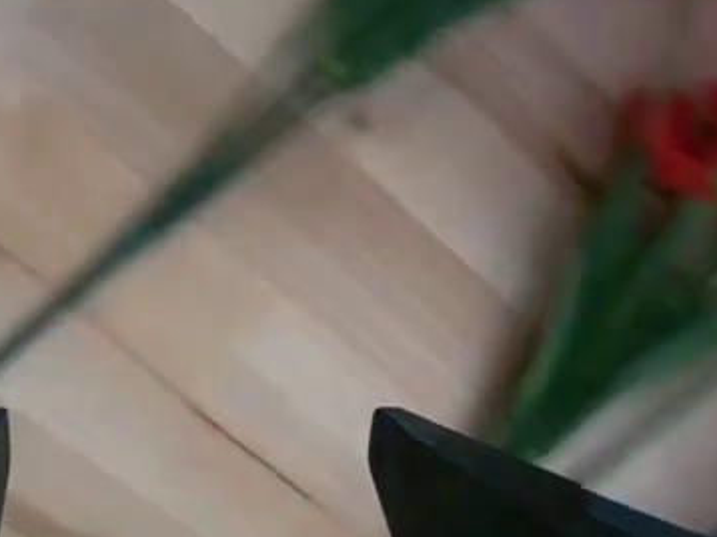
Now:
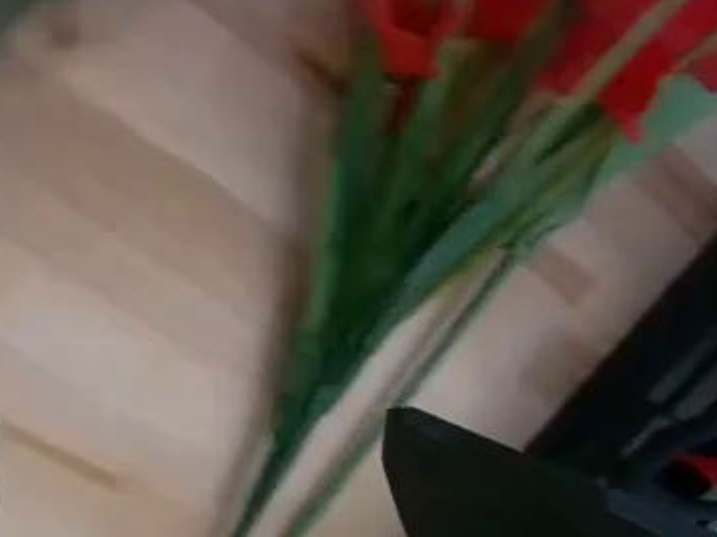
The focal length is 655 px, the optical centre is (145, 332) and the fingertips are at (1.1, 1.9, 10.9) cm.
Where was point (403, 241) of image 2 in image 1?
[635, 333]
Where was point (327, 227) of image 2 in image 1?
[565, 311]
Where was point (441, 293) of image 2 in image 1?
[662, 384]
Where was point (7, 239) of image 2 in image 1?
[272, 280]
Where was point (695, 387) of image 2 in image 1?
out of view
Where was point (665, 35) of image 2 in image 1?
out of view
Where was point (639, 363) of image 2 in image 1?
out of view
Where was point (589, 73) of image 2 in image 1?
out of view
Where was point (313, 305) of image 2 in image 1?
[534, 378]
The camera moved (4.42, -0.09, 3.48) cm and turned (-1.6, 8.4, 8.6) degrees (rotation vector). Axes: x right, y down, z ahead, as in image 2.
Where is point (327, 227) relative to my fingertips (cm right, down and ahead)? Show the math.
In image 1: (565, 311)
Lens distortion: small
With the camera's turn undone = (565, 311) rotated by (1.6, -8.4, -8.6) degrees = (433, 244)
Parallax in x = 433 - 327 = 106 px
Pixels from centre = 433 - 145 = 288 px
Depth = (focal length · move right - pixels from centre · move ahead) / parallax = (655 · 4.42 - 288 · 3.48) / 106 = (2895.1 - 1002.24) / 106 = 1892.86 / 106 = 17.9 cm
Right of the camera = (x - centre x) · depth / focal length = (327 - 145) · 17.9 / 655 = 5.0 cm
Down from the camera = (y - centre y) · depth / focal length = (227 - 332) · 17.9 / 655 = -2.9 cm
Offset = (right, down, depth) - fingertips = (5.0, -2.9, 17.9) - (1.1, 1.9, 10.9) = (3.9, -4.8, 7.0) cm
Is that point where the fingertips would close? no
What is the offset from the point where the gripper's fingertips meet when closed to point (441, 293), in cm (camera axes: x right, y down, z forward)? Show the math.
In image 1: (662, 384)
Lens distortion: small
With the camera's turn undone = (662, 384) rotated by (1.6, -8.4, -8.6) degrees = (522, 298)
Parallax in x = 522 - 441 = 81 px
Pixels from centre = 522 - 145 = 377 px
Depth = (focal length · move right - pixels from centre · move ahead) / parallax = (655 · 4.42 - 377 · 3.48) / 81 = (2895.1 - 1311.96) / 81 = 1583.14 / 81 = 19.5 cm
Right of the camera = (x - centre x) · depth / focal length = (441 - 145) · 19.5 / 655 = 8.8 cm
Down from the camera = (y - centre y) · depth / focal length = (293 - 332) · 19.5 / 655 = -1.2 cm
Offset = (right, down, depth) - fingertips = (8.8, -1.2, 19.5) - (1.1, 1.9, 10.9) = (7.7, -3.1, 8.6) cm
Is that point where the fingertips would close? no
